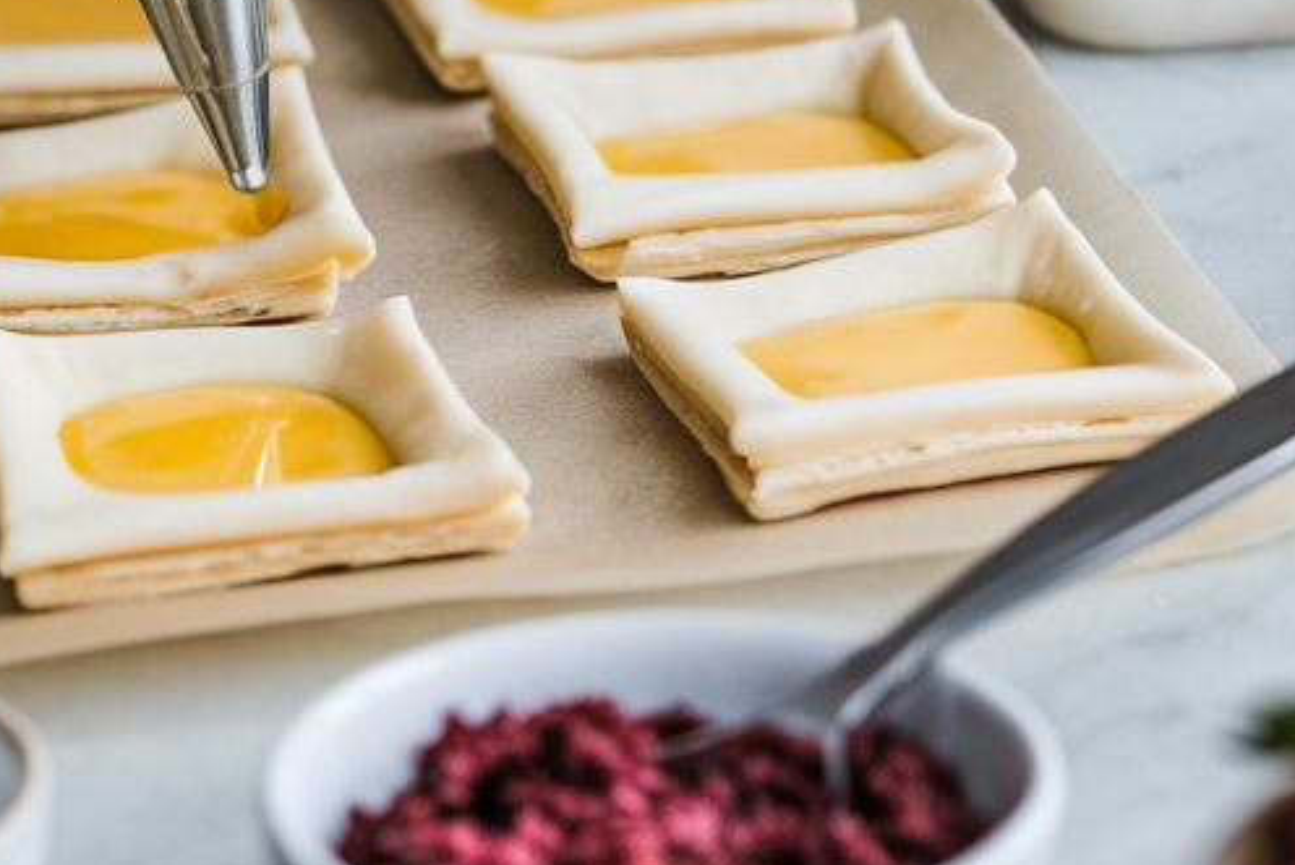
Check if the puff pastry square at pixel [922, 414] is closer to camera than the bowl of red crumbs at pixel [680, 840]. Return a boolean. False
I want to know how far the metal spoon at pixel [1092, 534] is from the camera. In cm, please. Approx. 63.3cm.
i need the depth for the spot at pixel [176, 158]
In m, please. Approx. 0.837m.
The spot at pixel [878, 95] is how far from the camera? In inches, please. Approx. 33.7in.
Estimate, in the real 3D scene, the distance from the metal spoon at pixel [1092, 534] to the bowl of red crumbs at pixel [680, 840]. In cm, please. Approx. 9.0cm.
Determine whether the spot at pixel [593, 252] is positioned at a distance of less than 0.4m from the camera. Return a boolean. False
